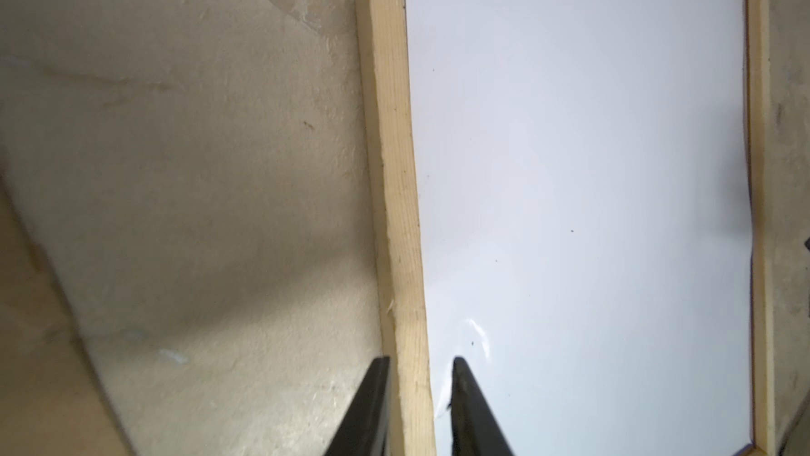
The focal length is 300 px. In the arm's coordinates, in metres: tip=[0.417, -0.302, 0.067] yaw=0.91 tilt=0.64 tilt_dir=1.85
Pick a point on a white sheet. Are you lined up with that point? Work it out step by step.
White sheet: at (577, 44)
Going straight down, the gripper lands at: (380, 334)
Gap right in the picture ~ 0.122 m
Gap up in the picture ~ 0.143 m
Picture right, in the arm's axes = (cos(yaw), sin(yaw)) = (cos(0.91), sin(0.91)) = (0.614, 0.790)
Picture up, in the arm's axes = (-sin(yaw), cos(yaw)) = (-0.790, 0.614)
Move = gap right * picture right + gap up * picture up = 0.122 * (0.614, 0.790) + 0.143 * (-0.790, 0.614) = (-0.038, 0.184) m
Goal = tip + move = (0.417, -0.302) + (-0.038, 0.184) = (0.379, -0.118) m
Distance to move = sqrt((-0.038)**2 + 0.184**2) = 0.188 m
Lined up (within 0.02 m)? 0.188 >= 0.02, so no
